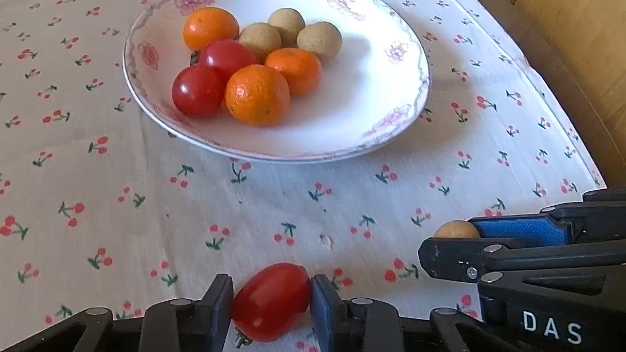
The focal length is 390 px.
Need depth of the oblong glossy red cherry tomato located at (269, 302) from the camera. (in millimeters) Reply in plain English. Looking through the camera, the oblong glossy red cherry tomato located at (269, 302) is about 143mm away.
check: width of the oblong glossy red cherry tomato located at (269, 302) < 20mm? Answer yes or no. No
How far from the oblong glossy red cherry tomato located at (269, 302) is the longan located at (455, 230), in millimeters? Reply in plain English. As the crow flies, the longan located at (455, 230) to the oblong glossy red cherry tomato located at (269, 302) is 94mm.
